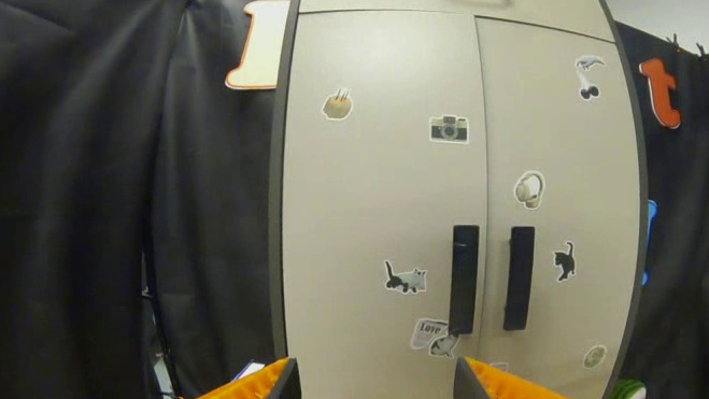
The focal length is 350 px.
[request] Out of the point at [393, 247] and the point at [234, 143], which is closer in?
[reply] The point at [393, 247]
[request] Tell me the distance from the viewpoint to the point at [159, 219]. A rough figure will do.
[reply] Around 73 cm
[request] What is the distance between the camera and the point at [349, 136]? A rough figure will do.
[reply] Around 39 cm
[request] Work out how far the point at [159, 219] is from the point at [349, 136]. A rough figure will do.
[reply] Around 59 cm
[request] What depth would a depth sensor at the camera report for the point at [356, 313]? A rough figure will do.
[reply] Around 38 cm
